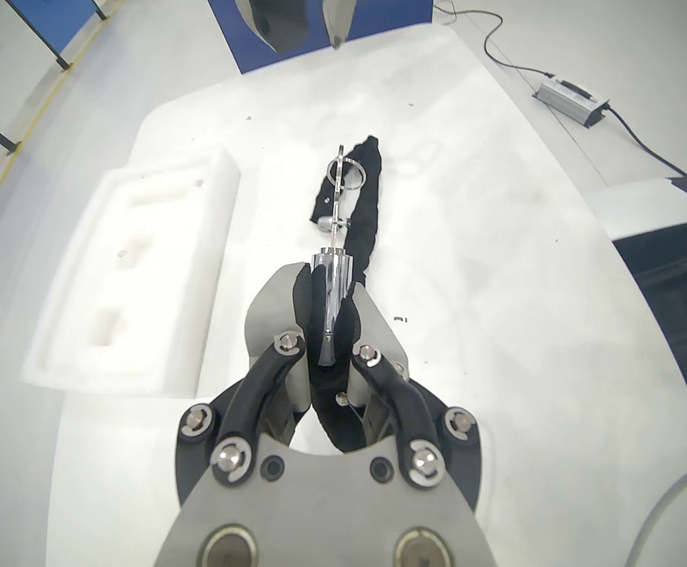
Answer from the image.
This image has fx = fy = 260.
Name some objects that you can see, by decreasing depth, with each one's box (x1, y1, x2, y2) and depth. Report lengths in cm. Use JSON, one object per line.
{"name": "silver power adapter", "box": [533, 76, 609, 128], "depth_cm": 93.5}
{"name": "blue box", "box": [208, 0, 433, 74], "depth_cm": 49.8}
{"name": "white foam block", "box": [24, 147, 240, 397], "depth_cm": 26.4}
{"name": "black fabric strap", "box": [308, 136, 382, 453], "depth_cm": 10.8}

